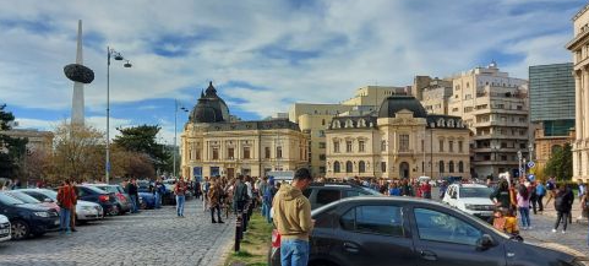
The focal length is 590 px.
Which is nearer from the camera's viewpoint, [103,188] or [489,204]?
[489,204]

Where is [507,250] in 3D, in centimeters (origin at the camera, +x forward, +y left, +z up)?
(742, -266, -147)

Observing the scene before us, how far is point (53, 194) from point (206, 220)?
6.09 meters

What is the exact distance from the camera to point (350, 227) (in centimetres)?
799

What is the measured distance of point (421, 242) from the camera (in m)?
7.62

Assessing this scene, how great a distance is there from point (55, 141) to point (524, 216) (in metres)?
45.7

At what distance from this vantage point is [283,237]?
6.88m

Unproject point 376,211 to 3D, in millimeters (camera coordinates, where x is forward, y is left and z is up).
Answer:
(7973, -1109, -1063)

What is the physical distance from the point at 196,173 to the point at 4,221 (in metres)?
52.9

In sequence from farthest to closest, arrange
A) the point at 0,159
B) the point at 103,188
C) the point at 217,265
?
the point at 0,159 → the point at 103,188 → the point at 217,265

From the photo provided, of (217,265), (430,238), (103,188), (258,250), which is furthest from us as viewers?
(103,188)

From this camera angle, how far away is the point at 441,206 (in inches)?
307

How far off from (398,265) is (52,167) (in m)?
51.8

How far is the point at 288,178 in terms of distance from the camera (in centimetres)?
5701

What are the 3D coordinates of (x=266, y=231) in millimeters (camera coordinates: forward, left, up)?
(18975, 919, -3189)

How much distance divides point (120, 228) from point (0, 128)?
3798 centimetres

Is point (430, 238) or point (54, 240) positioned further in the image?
point (54, 240)

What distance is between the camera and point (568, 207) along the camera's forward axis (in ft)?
63.2

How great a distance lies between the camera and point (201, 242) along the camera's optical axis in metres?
15.5

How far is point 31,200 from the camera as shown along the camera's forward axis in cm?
1889

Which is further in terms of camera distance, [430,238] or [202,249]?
[202,249]

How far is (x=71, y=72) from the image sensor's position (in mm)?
57658

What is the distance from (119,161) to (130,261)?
5385cm
